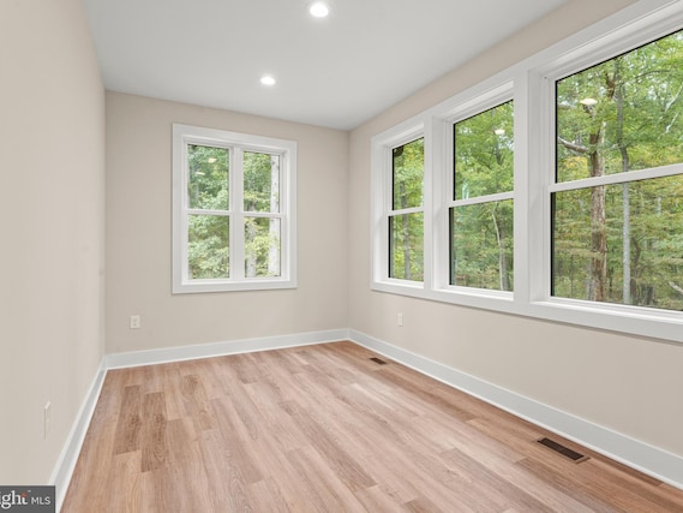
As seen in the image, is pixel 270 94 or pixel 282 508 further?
pixel 270 94

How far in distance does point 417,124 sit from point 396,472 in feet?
9.48

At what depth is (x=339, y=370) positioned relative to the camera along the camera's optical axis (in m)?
3.62

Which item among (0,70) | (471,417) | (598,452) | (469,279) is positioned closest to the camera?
(0,70)

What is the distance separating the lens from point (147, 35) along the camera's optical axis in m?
2.77

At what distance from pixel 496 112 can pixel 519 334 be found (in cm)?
169

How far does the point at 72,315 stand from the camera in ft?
7.22

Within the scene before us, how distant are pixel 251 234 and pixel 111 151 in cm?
151

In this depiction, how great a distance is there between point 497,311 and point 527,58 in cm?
172

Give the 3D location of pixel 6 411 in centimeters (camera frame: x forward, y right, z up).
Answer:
(122, -100, -46)

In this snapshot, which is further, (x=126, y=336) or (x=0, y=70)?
(x=126, y=336)

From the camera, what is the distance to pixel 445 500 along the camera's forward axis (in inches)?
68.7

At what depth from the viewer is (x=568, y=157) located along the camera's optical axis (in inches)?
97.9

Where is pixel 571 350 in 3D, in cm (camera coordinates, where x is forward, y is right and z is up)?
(229, 137, -56)

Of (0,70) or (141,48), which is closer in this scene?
(0,70)

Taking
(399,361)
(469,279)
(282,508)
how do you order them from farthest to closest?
(399,361) > (469,279) > (282,508)

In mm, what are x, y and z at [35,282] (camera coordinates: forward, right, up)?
(1523, -1144, -99)

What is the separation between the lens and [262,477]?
6.40 ft

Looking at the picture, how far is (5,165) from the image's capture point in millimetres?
1206

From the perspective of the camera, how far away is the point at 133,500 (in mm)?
1791

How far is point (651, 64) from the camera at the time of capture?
2078mm

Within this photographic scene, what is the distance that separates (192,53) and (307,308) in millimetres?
2787

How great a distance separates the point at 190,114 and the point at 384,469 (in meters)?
3.67
